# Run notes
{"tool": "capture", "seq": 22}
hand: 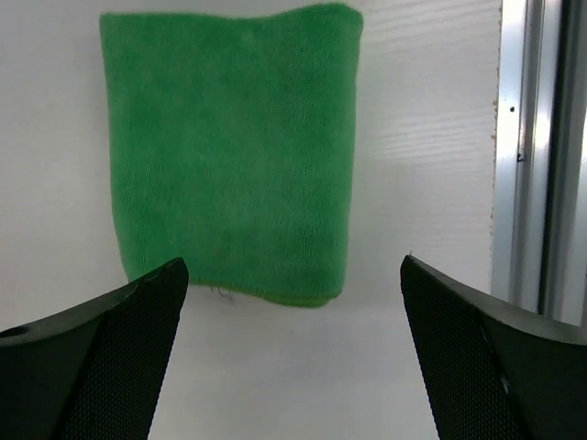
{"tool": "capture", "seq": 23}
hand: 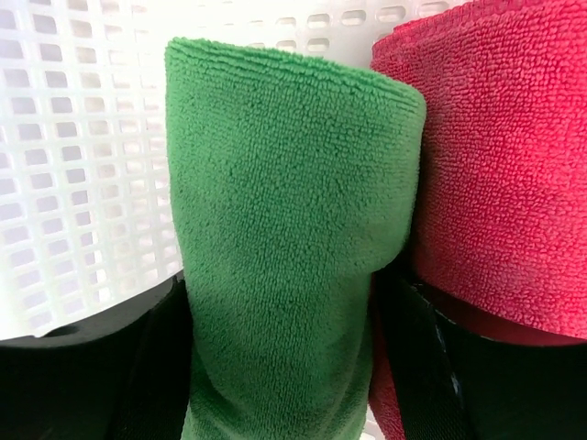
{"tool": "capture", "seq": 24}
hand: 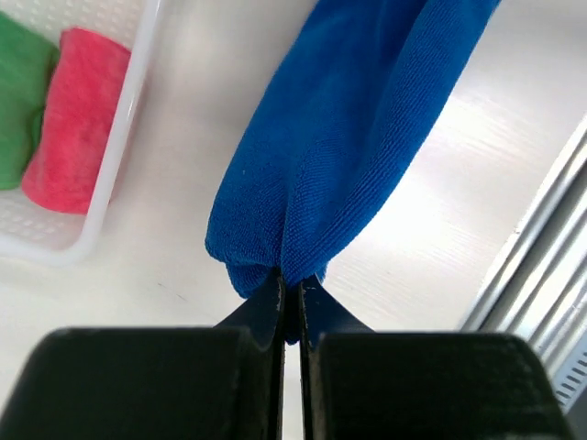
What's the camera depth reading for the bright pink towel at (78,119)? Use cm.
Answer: 29.8cm
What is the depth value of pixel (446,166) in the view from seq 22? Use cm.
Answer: 20.6cm
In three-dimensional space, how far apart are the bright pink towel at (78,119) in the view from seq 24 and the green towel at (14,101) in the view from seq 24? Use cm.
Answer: 7.6cm
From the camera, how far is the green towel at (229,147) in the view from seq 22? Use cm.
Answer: 18.5cm
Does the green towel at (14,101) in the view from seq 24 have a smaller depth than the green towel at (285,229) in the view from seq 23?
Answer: No
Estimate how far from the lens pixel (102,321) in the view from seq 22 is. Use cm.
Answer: 8.5cm
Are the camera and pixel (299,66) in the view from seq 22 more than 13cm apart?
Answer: Yes
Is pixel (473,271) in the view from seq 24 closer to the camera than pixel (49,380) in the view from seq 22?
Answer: No
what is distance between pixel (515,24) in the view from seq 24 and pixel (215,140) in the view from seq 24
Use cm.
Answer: 32.6cm
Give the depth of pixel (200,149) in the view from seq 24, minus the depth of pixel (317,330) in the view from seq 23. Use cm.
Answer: 28.6cm
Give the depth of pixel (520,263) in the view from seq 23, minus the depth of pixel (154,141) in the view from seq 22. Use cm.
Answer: -10.3cm
